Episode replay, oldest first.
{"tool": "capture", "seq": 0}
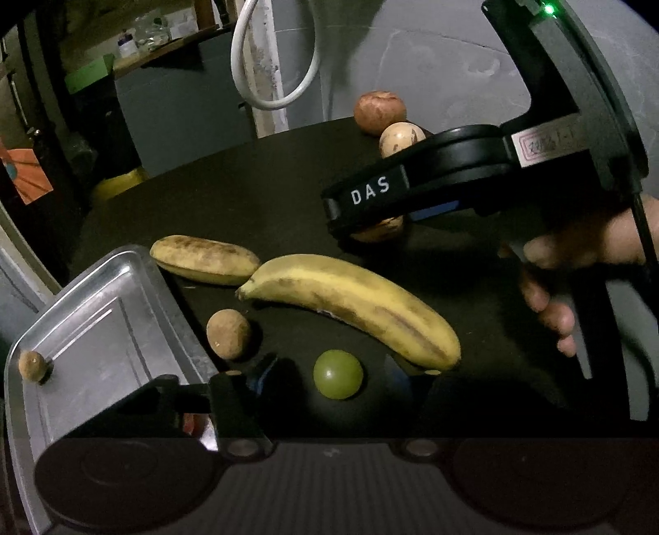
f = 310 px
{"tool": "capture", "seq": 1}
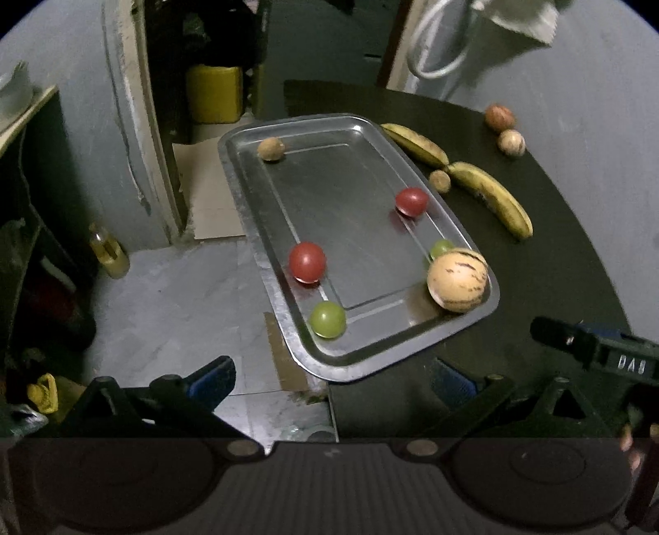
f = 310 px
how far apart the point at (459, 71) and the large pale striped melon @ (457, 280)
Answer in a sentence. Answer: As the crow flies, the point at (459, 71) to the large pale striped melon @ (457, 280) is 76.0 centimeters.
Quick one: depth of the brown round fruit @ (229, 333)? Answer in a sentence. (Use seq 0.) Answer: The camera sees the brown round fruit @ (229, 333) at a depth of 16.4 centimeters.
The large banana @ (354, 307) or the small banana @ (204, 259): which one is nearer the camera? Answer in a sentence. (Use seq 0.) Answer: Between the large banana @ (354, 307) and the small banana @ (204, 259), the one more in the foreground is the large banana.
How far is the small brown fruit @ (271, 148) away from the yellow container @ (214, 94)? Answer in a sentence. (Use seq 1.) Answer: Going straight from the small brown fruit @ (271, 148) to the yellow container @ (214, 94) covers 147.1 centimeters.
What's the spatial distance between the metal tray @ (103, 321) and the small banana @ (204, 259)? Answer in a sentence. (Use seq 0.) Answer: In the real scene, the metal tray @ (103, 321) and the small banana @ (204, 259) are separated by 11.3 centimeters, point to point.
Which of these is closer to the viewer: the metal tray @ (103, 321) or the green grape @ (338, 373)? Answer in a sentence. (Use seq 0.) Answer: Of the metal tray @ (103, 321) and the green grape @ (338, 373), the shallower in depth is the green grape.
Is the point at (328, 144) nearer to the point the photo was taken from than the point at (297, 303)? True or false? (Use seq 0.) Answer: false
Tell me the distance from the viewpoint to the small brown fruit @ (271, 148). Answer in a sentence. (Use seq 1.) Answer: The depth of the small brown fruit @ (271, 148) is 30.0 centimeters.
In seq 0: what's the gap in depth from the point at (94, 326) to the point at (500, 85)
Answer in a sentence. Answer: Along the depth axis, the point at (500, 85) lies beyond the point at (94, 326) by 4.7 centimeters.
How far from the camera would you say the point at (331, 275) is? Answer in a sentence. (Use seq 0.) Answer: Measured from the camera, the point at (331, 275) is 17.2 centimeters away.
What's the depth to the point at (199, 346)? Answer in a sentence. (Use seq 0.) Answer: The point at (199, 346) lies at roughly 16.6 centimeters from the camera.
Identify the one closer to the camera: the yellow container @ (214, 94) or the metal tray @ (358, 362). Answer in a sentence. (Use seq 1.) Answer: Of the two, the yellow container @ (214, 94) and the metal tray @ (358, 362), the one nearest the camera is the metal tray.
